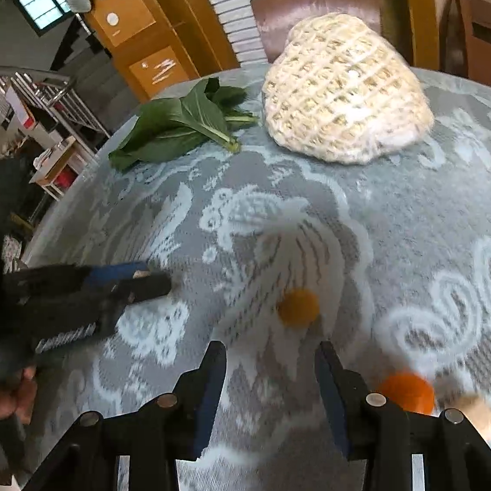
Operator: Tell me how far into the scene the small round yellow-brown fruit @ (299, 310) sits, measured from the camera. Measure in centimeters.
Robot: 15.4 centimeters
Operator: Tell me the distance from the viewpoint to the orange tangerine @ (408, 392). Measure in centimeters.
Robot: 10.6 centimeters
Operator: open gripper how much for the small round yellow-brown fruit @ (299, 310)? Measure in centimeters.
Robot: 2.6 centimeters
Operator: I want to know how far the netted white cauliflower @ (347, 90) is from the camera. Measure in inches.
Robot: 6.4 inches
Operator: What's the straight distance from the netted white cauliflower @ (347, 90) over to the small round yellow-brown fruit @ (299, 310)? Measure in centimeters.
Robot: 16.8 centimeters
